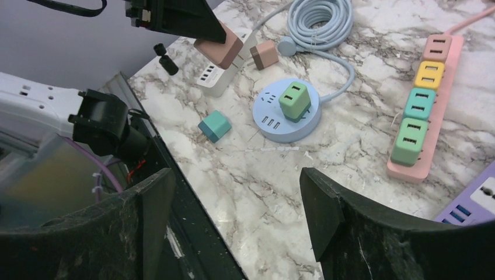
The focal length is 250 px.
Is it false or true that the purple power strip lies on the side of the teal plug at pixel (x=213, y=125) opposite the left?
true
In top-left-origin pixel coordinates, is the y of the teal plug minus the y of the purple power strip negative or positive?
negative
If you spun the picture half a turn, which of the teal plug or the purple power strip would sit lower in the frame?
the teal plug
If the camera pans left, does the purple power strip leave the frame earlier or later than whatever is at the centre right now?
earlier
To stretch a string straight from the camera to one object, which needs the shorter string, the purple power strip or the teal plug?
the purple power strip
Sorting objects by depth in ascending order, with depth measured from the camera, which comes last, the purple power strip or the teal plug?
the teal plug
